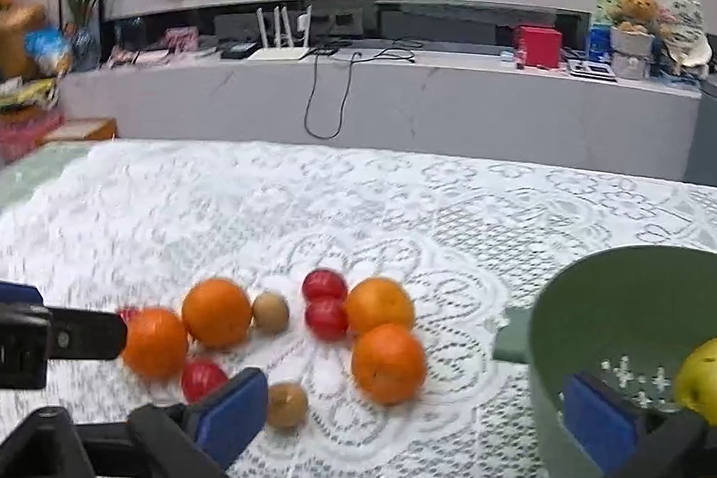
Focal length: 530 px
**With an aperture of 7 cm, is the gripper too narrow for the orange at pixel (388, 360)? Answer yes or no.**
No.

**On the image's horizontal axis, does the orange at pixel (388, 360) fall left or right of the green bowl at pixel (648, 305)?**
Left.

